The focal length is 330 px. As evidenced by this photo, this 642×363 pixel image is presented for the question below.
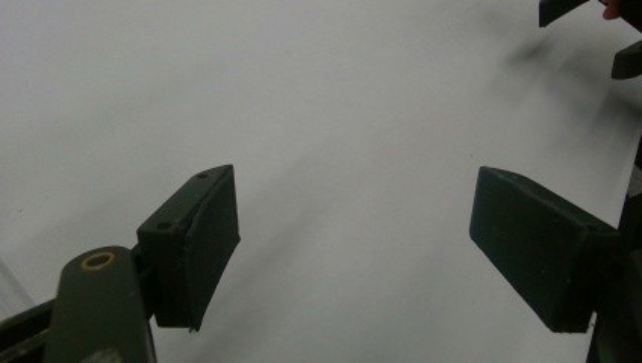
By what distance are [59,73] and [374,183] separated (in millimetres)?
175

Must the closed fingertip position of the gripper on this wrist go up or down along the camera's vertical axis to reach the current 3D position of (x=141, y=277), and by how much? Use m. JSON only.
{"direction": "down", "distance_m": 0.017}

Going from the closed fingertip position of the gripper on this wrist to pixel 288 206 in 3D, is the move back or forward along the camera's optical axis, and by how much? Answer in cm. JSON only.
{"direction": "forward", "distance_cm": 5.7}

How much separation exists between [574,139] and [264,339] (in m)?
0.279

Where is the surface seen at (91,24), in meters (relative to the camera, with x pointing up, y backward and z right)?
(0.088, -0.183, -0.129)

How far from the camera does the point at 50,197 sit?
0.463ft

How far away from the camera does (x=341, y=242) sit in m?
0.168

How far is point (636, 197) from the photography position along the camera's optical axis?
0.837 ft

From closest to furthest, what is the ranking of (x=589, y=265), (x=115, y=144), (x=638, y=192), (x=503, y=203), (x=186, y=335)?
(x=589, y=265)
(x=503, y=203)
(x=186, y=335)
(x=115, y=144)
(x=638, y=192)

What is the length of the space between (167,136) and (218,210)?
3.97 inches

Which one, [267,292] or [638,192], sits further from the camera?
[638,192]

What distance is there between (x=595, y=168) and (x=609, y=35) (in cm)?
20.6

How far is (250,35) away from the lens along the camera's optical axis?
21.3 centimetres

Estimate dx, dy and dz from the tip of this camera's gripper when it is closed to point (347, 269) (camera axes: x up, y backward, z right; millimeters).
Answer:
(-42, -51, 3)

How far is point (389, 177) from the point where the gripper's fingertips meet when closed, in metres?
0.089

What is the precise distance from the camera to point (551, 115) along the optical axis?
26.9cm

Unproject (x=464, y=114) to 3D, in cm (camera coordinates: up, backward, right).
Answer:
(4.9, -23.8, 10.4)

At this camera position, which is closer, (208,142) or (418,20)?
(208,142)

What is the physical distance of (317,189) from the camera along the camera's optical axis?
7.00 inches

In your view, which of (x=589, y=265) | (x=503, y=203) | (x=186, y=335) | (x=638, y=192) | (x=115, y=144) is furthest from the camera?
(x=638, y=192)

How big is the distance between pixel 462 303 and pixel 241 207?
0.125 meters

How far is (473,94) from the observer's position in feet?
0.827

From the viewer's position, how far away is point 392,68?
23.8 centimetres

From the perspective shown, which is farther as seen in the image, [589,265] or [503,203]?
[503,203]

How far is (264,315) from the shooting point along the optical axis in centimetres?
14.4

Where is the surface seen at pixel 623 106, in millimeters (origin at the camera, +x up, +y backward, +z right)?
(70, -304, 281)

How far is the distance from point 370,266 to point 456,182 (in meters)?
0.085
